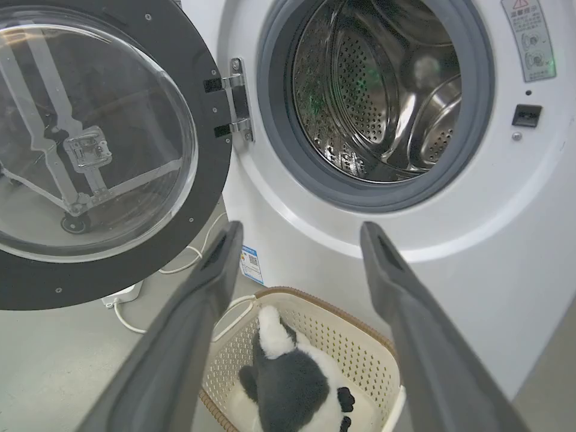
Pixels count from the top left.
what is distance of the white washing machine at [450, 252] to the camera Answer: 0.384m
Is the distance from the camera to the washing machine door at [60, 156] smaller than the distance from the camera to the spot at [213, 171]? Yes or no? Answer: Yes
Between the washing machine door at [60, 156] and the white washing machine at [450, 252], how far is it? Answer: 0.539m
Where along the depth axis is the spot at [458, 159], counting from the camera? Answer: 0.342m
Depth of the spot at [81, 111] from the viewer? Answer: 0.392m
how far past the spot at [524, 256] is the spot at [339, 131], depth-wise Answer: 0.428m
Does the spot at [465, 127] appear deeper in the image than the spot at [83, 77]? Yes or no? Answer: No
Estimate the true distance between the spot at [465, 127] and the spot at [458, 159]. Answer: 0.038m
